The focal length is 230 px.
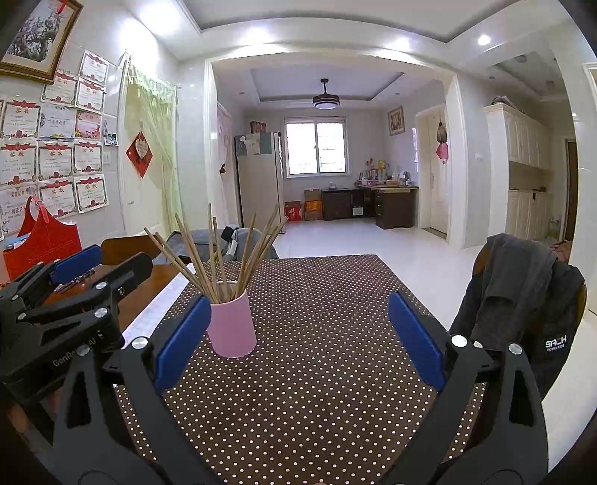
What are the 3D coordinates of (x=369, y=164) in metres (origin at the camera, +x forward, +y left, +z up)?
(4.964, -1.604, 1.508)

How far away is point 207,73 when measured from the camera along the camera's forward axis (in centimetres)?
193.4

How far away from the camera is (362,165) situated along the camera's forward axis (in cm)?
497.7

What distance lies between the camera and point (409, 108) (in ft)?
11.450

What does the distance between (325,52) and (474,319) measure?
2.686 metres

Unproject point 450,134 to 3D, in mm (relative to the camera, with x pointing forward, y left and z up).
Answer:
(2503, -2102, 1327)

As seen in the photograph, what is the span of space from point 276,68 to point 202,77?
1.382 meters

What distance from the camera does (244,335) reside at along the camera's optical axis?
0.332 metres

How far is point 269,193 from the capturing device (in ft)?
12.315

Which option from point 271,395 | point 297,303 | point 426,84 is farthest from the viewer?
point 426,84

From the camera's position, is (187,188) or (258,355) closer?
(258,355)

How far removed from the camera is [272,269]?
0.680 meters

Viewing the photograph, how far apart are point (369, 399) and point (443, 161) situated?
3.810 metres

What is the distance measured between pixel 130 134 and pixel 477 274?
2303 mm

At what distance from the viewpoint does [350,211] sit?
15.724 feet

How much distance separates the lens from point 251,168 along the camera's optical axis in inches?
143.66

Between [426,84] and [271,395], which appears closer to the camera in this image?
[271,395]
